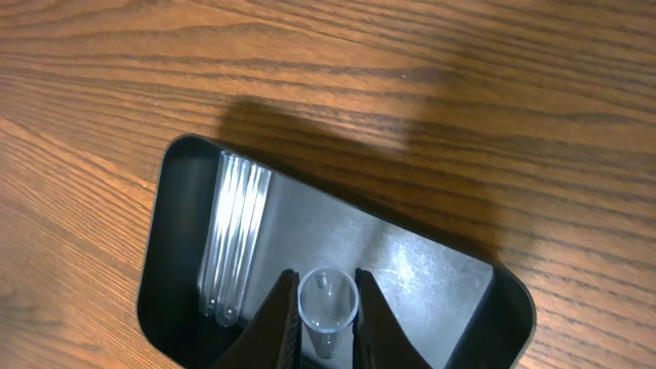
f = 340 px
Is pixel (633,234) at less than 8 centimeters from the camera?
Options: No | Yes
No
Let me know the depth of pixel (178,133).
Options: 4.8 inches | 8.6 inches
8.6 inches
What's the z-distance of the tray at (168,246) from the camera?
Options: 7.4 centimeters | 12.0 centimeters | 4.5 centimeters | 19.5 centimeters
19.5 centimeters
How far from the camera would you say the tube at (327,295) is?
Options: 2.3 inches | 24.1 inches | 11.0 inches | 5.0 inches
5.0 inches
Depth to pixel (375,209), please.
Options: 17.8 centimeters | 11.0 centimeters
17.8 centimeters
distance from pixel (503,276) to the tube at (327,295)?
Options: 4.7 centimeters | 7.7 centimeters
7.7 centimeters
